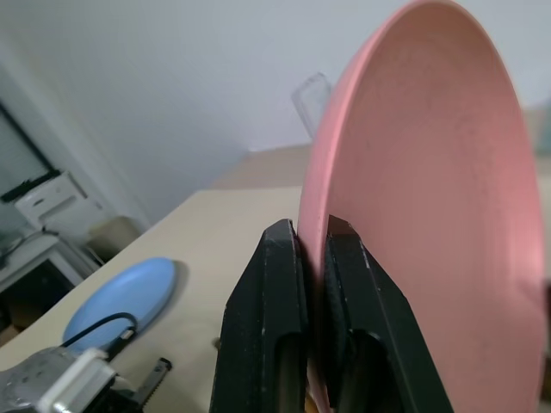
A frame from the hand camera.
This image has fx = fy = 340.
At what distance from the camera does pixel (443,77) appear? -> about 14.7cm
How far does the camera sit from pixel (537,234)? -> about 18.8cm
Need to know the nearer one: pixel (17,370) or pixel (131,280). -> pixel (17,370)
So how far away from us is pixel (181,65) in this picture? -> about 88.6cm
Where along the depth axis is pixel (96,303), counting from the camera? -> about 59.3cm
